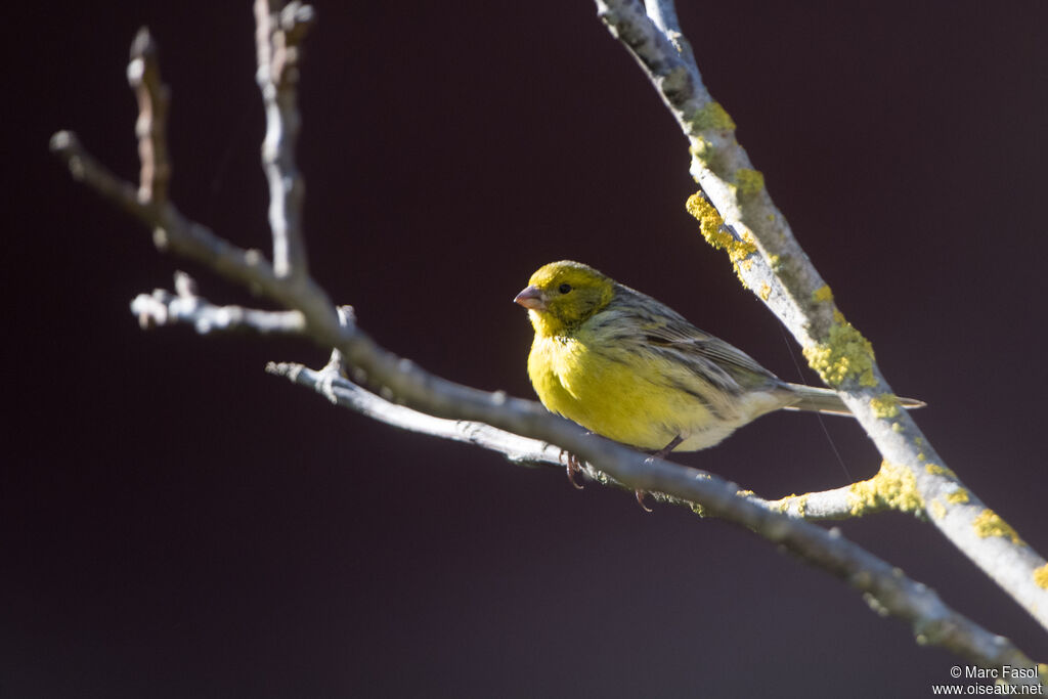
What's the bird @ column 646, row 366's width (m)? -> approx. 0.059 m
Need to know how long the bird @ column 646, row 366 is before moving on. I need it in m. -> approx. 0.123 m
